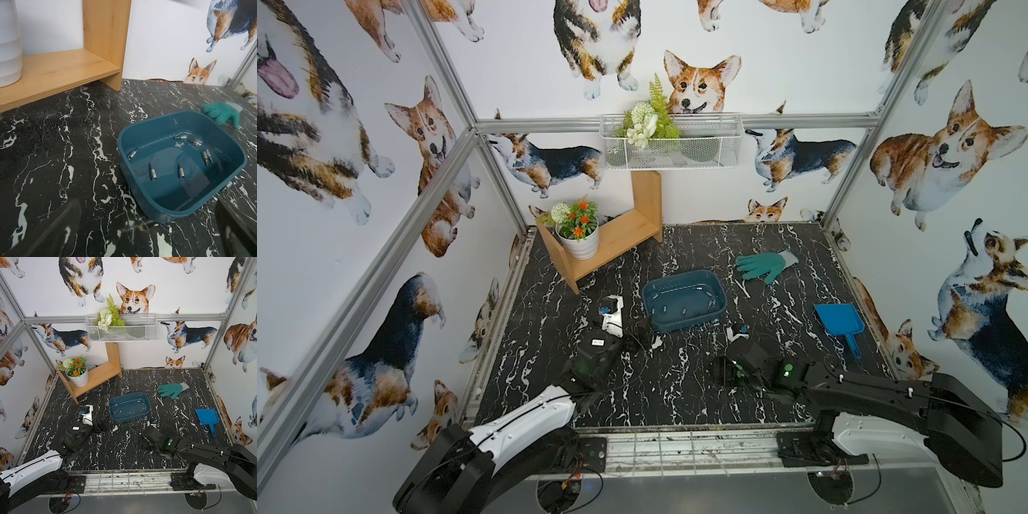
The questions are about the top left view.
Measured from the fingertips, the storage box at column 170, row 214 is 9.9 cm away.
